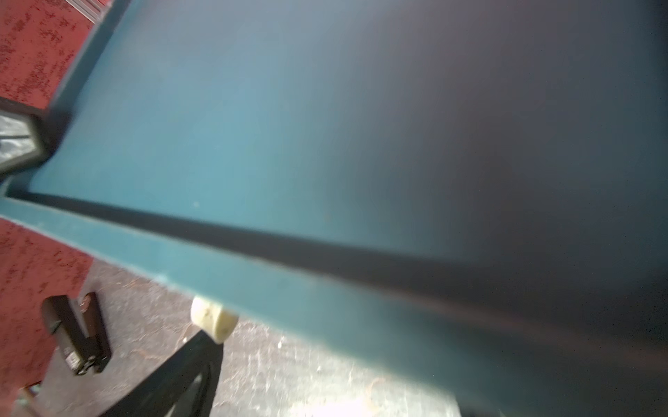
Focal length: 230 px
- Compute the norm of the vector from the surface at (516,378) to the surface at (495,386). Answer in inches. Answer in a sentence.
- Measured in 3D, the distance from the surface at (516,378) to the surface at (495,386) is 1.6 inches.
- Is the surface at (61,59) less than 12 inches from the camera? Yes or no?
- no
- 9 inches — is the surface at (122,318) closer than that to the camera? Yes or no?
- no
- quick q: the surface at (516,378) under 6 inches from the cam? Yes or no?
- yes
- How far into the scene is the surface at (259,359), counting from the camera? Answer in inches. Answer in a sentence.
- In camera coordinates, the surface at (259,359) has a depth of 10.5 inches.
